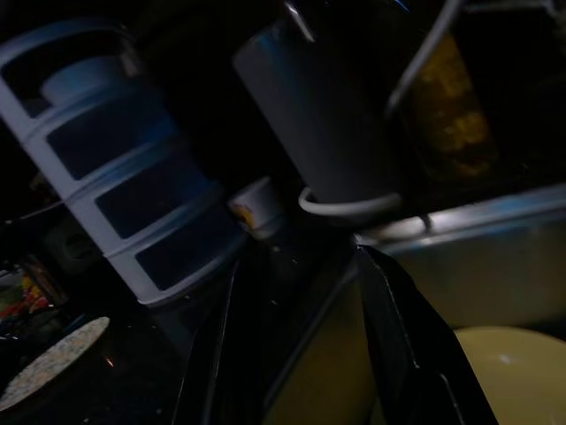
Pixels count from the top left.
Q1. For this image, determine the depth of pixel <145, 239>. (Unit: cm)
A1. The depth is 51.3 cm.

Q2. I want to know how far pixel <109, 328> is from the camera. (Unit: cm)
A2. About 58.2 cm from the camera.

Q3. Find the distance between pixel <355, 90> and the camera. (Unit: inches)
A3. I'd estimate 15.1 in.

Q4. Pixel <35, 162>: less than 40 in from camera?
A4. yep

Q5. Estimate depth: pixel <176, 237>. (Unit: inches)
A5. Looks like 20.7 in.

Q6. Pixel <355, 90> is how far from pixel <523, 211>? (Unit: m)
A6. My estimate is 0.201 m.

